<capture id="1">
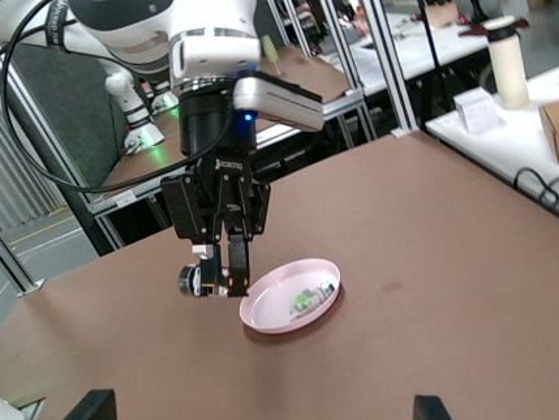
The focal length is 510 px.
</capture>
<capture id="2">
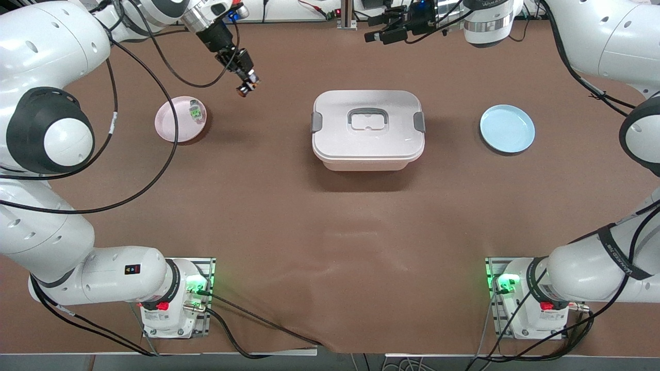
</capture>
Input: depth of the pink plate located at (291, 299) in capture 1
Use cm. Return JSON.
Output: {"answer_cm": 85}
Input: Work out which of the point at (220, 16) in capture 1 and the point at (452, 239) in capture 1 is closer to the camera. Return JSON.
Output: {"answer": "point at (220, 16) in capture 1"}
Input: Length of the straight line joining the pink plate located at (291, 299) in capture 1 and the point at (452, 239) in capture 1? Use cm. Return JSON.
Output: {"answer_cm": 29}
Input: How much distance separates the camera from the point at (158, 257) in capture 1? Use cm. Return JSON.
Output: {"answer_cm": 127}
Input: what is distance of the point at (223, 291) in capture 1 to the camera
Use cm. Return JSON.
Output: {"answer_cm": 52}
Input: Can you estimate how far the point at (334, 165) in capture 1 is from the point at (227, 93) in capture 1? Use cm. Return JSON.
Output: {"answer_cm": 90}
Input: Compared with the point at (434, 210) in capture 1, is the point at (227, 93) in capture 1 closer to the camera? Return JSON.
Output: {"answer": true}
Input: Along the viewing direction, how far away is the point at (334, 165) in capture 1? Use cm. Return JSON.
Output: {"answer_cm": 136}
